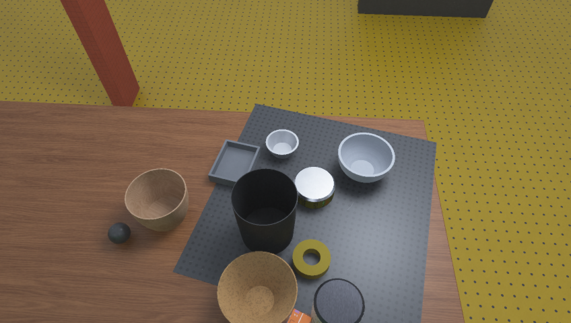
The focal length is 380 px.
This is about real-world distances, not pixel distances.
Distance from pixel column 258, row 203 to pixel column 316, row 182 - 12 centimeters
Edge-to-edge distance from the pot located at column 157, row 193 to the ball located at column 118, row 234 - 2 centimeters
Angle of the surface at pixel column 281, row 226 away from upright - 2°
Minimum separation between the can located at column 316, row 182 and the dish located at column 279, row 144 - 5 centimeters
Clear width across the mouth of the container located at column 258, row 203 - 11 centimeters
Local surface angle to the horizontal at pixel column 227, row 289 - 57°
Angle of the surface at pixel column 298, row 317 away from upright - 90°
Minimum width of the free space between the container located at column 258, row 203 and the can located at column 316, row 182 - 3 centimeters
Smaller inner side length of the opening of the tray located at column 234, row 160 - 7 centimeters
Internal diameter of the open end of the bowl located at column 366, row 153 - 10 centimeters
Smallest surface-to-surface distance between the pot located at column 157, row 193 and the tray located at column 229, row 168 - 6 centimeters
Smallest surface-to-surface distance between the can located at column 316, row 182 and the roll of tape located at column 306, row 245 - 7 centimeters
